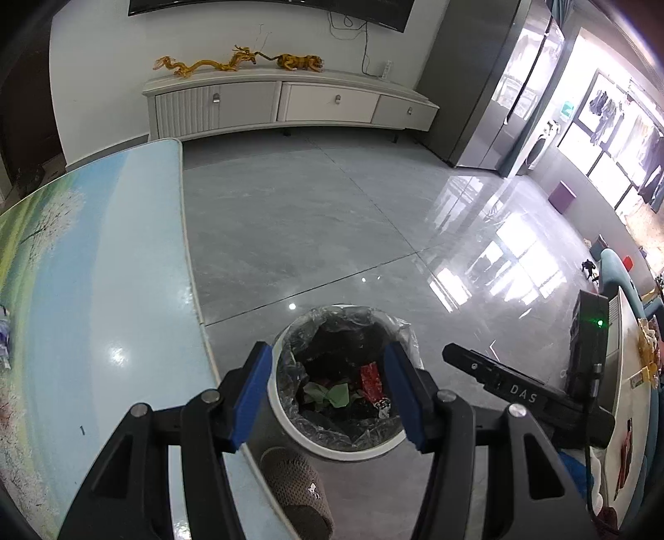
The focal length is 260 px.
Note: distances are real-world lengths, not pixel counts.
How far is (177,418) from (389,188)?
4.180 ft

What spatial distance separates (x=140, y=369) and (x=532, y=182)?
13.344 feet

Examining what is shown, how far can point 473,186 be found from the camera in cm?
154.5

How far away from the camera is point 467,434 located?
55mm

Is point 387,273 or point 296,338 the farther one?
point 387,273

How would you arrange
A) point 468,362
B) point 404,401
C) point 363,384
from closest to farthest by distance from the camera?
point 404,401, point 468,362, point 363,384

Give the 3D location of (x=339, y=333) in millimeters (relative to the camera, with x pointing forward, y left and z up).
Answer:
(401, -17, -84)

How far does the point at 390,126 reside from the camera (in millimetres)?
1420

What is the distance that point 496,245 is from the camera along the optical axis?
3.835 feet

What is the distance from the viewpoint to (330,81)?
39.62 inches

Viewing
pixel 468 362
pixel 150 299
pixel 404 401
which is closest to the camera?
pixel 404 401

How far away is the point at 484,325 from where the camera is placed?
82.2 cm

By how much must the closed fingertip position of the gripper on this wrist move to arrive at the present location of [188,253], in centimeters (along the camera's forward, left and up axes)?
(5.4, 11.4, 5.6)

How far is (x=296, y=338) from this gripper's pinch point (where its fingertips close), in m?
0.241

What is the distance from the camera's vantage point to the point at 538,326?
2.962 ft

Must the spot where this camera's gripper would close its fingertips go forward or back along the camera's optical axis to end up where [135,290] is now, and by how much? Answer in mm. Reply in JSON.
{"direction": "forward", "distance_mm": 23}

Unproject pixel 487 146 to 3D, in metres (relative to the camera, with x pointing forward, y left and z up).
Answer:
(1.520, -1.256, 1.061)

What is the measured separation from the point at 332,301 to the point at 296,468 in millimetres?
464

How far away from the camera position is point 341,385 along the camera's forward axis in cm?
47.5

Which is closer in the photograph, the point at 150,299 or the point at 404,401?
the point at 404,401

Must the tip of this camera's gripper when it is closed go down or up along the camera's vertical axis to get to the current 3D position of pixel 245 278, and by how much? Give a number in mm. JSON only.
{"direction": "up", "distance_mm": 40}

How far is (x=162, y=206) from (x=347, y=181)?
1027mm

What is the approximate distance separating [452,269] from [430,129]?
1307 mm

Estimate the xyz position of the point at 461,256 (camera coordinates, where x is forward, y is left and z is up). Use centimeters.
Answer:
(101.6, -58.6, 10.5)

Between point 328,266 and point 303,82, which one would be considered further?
point 303,82

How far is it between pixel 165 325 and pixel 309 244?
71.5 centimetres

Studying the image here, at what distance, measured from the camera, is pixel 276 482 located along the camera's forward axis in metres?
0.384
